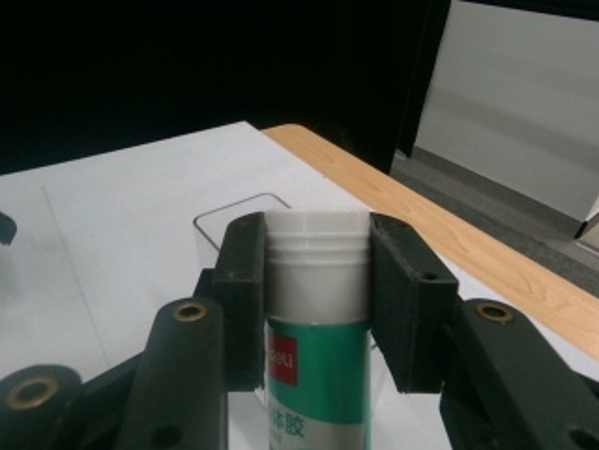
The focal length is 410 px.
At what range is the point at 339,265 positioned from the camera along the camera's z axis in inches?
3.63

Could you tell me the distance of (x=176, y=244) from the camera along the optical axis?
38.7 cm

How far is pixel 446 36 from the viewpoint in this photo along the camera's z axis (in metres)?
1.671

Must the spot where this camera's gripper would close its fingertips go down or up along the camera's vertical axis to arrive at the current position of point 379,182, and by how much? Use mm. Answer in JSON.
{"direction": "up", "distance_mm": 64}

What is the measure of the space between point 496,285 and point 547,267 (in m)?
1.233

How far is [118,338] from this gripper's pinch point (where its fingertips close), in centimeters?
24.2

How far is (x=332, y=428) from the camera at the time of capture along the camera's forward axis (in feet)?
0.302

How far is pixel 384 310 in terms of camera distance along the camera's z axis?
88mm

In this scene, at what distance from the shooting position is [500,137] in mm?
1629

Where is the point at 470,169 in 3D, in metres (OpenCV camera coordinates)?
(0.733, -0.237, 1.778)

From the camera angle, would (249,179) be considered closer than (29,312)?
No

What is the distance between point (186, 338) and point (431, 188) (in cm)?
190.3

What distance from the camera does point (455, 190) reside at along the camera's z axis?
71.72 inches

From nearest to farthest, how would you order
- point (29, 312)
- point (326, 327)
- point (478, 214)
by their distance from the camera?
point (326, 327), point (29, 312), point (478, 214)

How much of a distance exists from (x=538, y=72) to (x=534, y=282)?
1348mm

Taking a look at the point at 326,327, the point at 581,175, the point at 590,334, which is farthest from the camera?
the point at 581,175

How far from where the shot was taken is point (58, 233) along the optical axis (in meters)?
0.387

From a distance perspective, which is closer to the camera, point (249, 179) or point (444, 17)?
point (249, 179)

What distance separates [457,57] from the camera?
5.457 ft

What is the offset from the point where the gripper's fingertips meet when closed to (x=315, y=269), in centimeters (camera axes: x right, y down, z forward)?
(0.0, 0.1, -2.2)

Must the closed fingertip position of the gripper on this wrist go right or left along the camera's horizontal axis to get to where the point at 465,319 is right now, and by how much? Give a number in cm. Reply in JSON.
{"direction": "right", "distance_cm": 2.5}

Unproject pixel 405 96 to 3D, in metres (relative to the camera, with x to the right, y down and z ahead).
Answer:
(0.340, -0.414, 1.328)

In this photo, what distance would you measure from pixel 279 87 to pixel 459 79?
0.921m

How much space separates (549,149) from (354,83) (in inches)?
29.89

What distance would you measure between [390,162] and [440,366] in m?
1.457

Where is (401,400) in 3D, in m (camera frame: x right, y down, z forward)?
(0.067, 0.115, 0.269)
